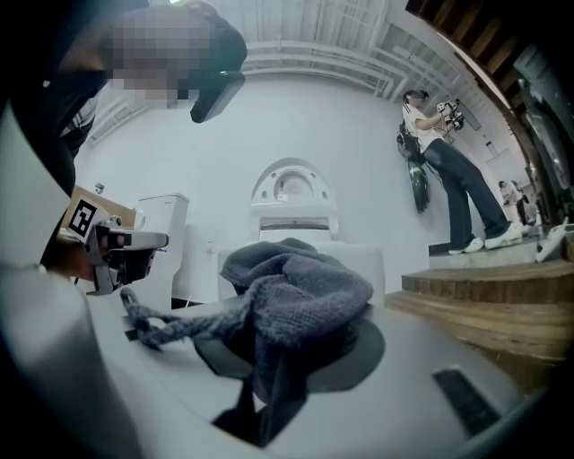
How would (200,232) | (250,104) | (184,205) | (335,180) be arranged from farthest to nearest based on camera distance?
(250,104)
(335,180)
(200,232)
(184,205)

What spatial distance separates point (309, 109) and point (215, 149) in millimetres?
969

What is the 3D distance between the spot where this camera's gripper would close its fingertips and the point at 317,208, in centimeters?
53.0

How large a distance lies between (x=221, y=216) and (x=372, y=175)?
115.4cm

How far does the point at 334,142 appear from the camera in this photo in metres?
0.993

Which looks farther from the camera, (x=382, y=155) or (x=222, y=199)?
(x=382, y=155)

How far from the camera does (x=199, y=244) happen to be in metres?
0.741

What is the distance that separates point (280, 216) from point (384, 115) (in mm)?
1901

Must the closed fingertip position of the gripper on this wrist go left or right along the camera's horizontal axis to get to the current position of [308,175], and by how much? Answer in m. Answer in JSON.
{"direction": "right", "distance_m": 0.100}

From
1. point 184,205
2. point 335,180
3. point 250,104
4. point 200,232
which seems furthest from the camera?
point 250,104

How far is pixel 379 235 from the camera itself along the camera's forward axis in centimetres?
83.9

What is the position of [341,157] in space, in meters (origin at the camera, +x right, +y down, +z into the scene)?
(0.387, -0.557, 0.960)

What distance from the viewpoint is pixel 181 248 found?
0.646 m

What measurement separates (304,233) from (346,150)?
2.914 ft

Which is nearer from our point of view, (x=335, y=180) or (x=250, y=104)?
(x=335, y=180)

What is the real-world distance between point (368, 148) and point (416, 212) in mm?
701

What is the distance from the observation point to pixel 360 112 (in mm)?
1140

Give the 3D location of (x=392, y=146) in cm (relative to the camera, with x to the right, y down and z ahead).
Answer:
(101.3, -82.4, 105.6)

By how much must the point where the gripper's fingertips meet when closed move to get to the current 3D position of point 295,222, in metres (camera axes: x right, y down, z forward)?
(0.022, -0.075, 0.491)

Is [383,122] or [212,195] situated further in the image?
[383,122]

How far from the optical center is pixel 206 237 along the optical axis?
75.3cm

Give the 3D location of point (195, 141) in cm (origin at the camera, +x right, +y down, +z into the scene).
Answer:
(-86.3, -77.1, 92.4)

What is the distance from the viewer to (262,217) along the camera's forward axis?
23.06 inches

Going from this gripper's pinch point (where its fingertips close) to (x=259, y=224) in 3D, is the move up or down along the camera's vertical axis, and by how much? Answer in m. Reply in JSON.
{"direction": "up", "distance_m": 0.067}

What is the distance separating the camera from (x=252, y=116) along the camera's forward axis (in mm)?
1016

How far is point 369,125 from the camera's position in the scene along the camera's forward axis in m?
1.100

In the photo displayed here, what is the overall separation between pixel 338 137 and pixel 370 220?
0.760 metres
